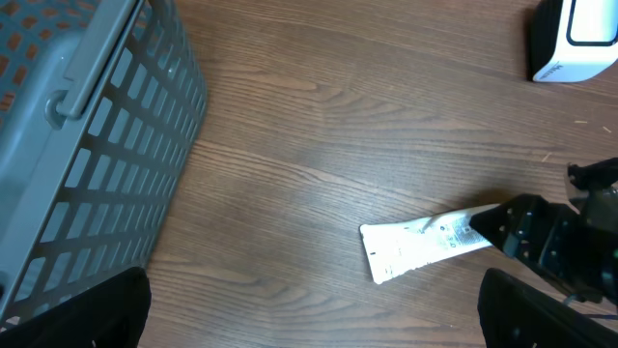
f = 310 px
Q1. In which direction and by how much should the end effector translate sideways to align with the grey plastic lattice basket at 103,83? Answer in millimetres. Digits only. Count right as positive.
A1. -125

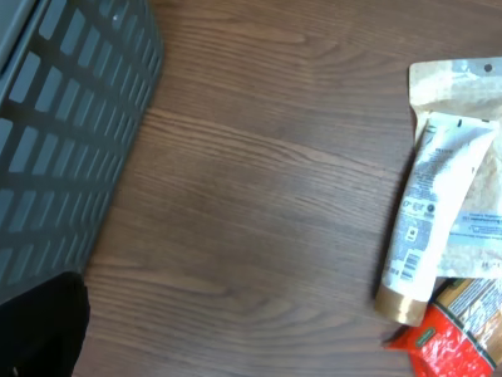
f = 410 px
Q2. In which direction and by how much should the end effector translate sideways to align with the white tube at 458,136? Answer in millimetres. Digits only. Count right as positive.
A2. +162

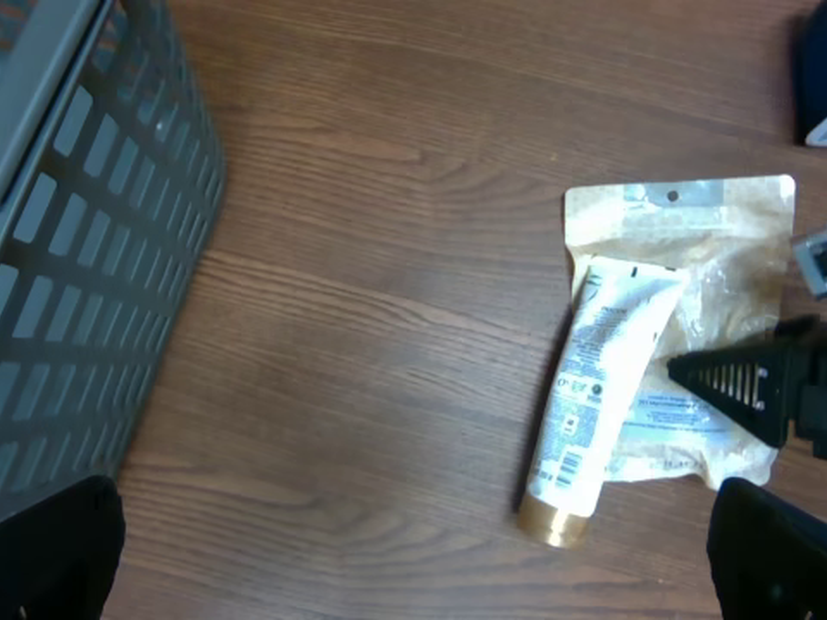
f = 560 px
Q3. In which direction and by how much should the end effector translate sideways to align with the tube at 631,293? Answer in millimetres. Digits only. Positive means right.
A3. +165

